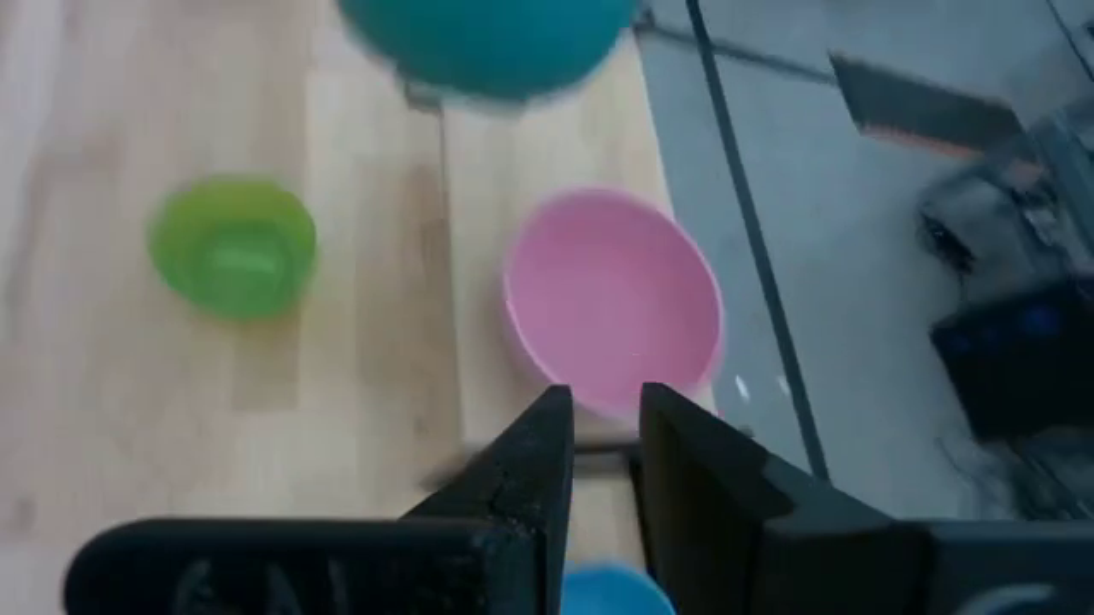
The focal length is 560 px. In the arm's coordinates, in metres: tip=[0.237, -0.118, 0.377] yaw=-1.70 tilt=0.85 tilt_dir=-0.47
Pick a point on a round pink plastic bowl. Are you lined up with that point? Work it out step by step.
Round pink plastic bowl: at (612, 299)
Going straight down, the gripper lands at: (380, 526)
Gap right in the image ≈ 0.125 m
Gap up in the image ≈ 0.147 m
Image right, in the arm's axes = (cos(yaw), sin(yaw)) = (cos(-1.70), sin(-1.70)) = (-0.129, -0.992)
Image up, in the arm's axes = (-sin(yaw), cos(yaw)) = (0.992, -0.129)
Move = gap right * image right + gap up * image up = 0.125 * (-0.129, -0.992) + 0.147 * (0.992, -0.129) = (0.130, -0.143) m
Target = tip + move = (0.237, -0.118) + (0.130, -0.143) = (0.367, -0.261) m
Distance to move = sqrt(0.130^2 + (-0.143)^2) = 0.193 m
Lined up (within 0.02 m)? 0.193 >= 0.02, so no
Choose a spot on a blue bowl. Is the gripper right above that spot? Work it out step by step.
Blue bowl: at (605, 588)
Going straight down, the gripper lands at: (380, 526)
Gap right in the image ≈ 0.179 m
Gap up in the image ≈ -0.044 m
Image right, in the arm's axes = (cos(yaw), sin(yaw)) = (cos(-1.70), sin(-1.70)) = (-0.129, -0.992)
Image up, in the arm's axes = (-sin(yaw), cos(yaw)) = (0.992, -0.129)
Move = gap right * image right + gap up * image up = 0.179 * (-0.129, -0.992) + (-0.044) * (0.992, -0.129) = (-0.067, -0.172) m
Target = tip + move = (0.237, -0.118) + (-0.067, -0.172) = (0.170, -0.290) m
Distance to move = sqrt((-0.067)^2 + (-0.172)^2) = 0.185 m
Lined up (within 0.02 m)? 0.185 >= 0.02, so no
